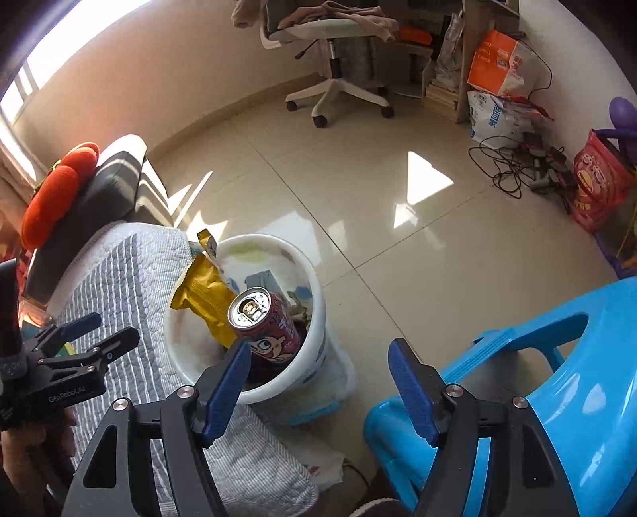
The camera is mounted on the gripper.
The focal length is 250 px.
(1) Say the depth of the spot at pixel (135,156).
Solution: 60.3 cm
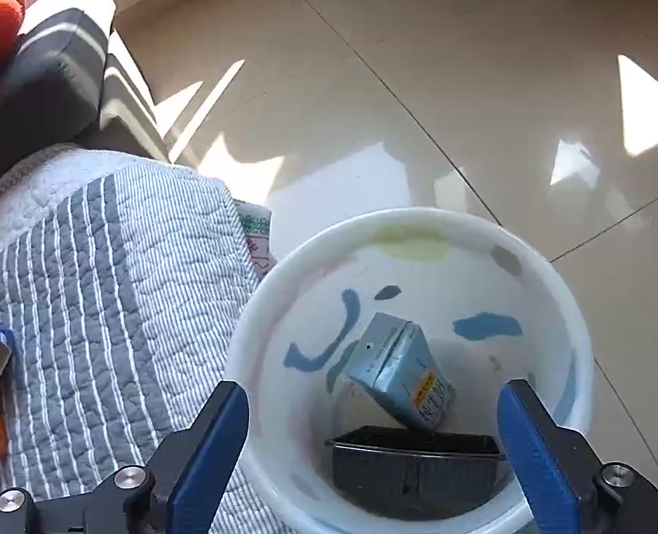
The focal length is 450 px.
(2) Say the depth of the spot at pixel (417,350).
Solution: 25.6 cm
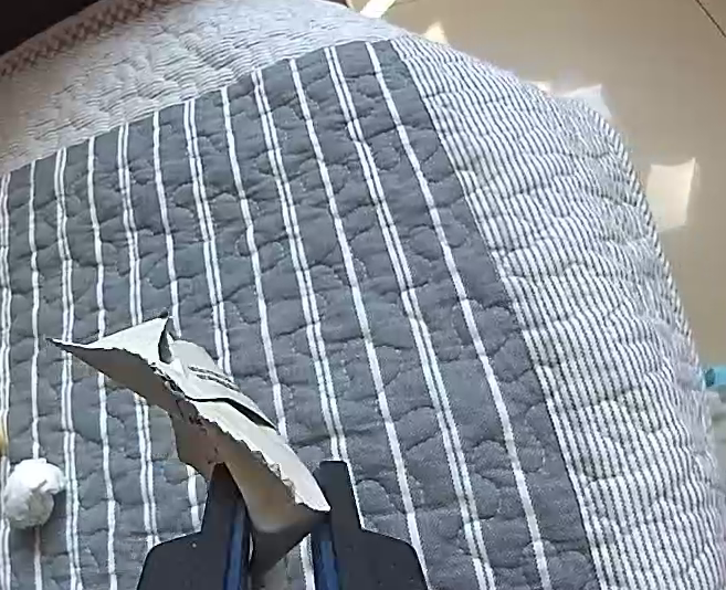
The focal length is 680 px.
(3) Say the depth of the spot at pixel (456,167).
Solution: 30.7 cm
